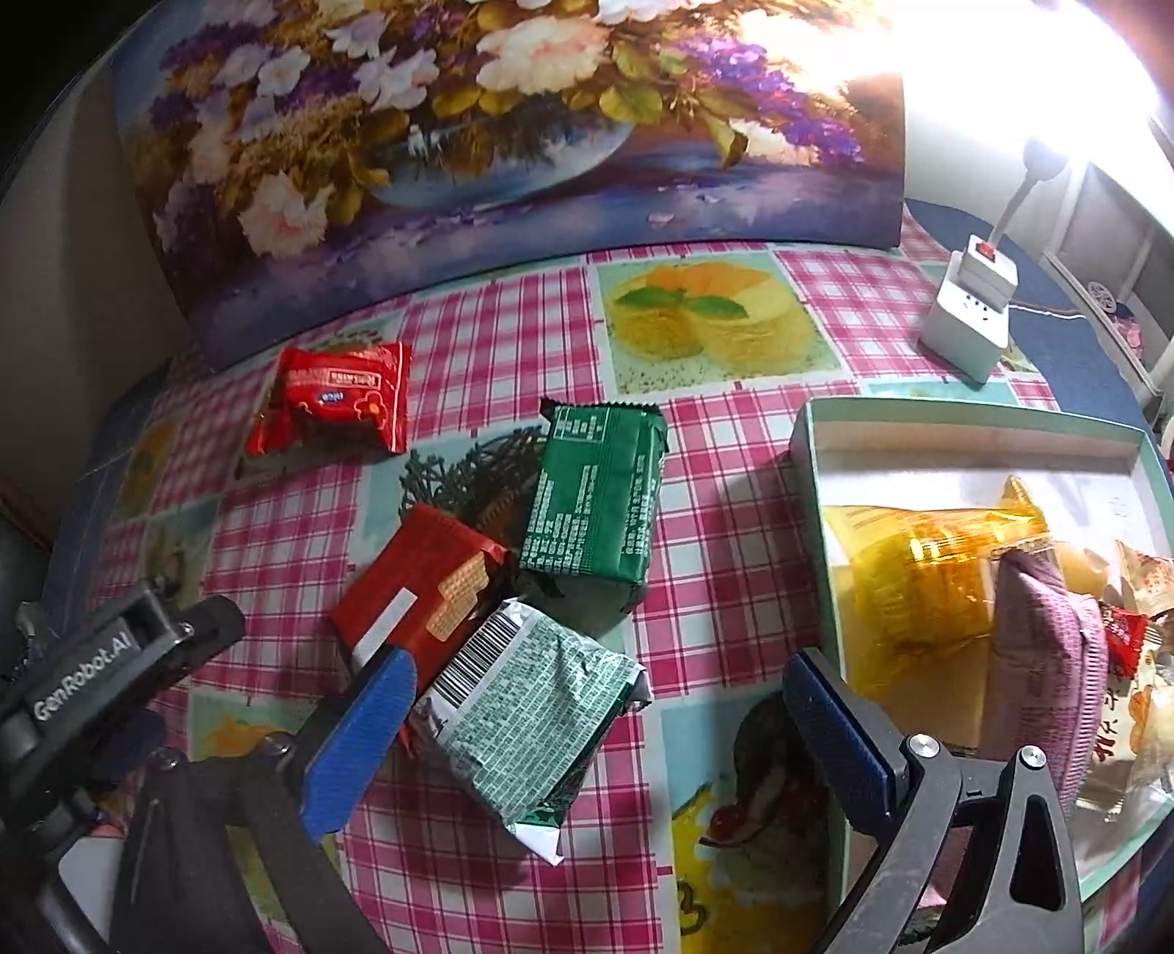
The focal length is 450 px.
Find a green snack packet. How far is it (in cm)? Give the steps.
Pixel: (585, 558)
Edge pixels: (532, 507), (652, 524)
Apparent span = sqrt((652 - 532)^2 + (524 - 507)^2) = 121 px
True span: about 4.0 cm
Distance from the camera = focal length * true span / apparent span = 450 * 4.0 / 121 = 14.9 cm
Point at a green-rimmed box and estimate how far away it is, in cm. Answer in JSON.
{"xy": [955, 468], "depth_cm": 15.7}
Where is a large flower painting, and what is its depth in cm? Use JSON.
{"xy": [670, 133], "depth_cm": 19.5}
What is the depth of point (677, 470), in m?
0.179
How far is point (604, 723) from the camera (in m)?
0.118
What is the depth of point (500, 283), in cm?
25.6
